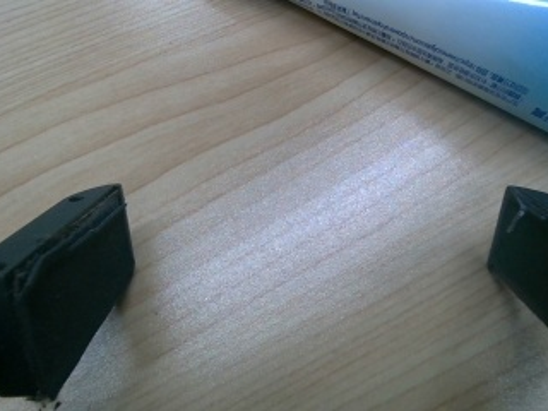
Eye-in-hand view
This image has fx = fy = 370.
Find the tube and give the pixel.
<516, 59>
how far pixel <55, 127> from pixel <245, 209>
6.5cm
